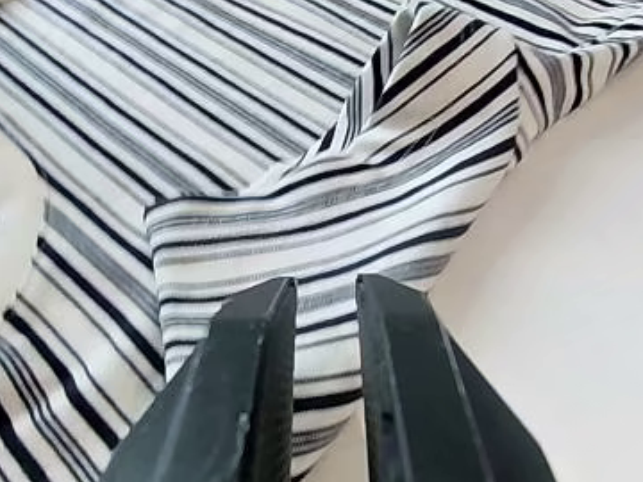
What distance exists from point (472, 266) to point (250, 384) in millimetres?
114

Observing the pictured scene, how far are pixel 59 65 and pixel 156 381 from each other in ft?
0.520

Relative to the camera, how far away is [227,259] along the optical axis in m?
0.162

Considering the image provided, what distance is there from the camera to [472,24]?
0.180 meters

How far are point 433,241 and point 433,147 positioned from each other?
0.119 feet

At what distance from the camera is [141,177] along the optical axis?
0.194 meters

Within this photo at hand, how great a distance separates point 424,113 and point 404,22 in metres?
0.033

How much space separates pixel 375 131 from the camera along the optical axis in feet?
0.601

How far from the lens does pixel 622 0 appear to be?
0.225 meters

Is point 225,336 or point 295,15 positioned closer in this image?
point 225,336

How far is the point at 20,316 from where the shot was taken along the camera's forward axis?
0.535ft

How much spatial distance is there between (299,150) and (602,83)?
0.114 m

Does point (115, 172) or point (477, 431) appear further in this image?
point (115, 172)

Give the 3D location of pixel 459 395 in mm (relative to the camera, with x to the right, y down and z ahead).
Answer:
(17, 19, 64)

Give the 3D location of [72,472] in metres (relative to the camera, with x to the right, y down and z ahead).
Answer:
(-0.062, 0.058, 0.135)

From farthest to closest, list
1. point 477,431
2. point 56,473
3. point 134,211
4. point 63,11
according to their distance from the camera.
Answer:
point 63,11
point 134,211
point 56,473
point 477,431

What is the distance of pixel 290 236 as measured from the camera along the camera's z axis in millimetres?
166

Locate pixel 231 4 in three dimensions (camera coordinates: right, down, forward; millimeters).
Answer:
(-41, -108, 252)

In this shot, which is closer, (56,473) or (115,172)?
(56,473)

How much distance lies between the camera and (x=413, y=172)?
0.171 metres

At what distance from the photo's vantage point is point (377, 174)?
17.4 centimetres

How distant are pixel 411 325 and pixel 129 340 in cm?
10.6

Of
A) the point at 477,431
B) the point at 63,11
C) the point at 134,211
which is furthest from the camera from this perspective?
the point at 63,11
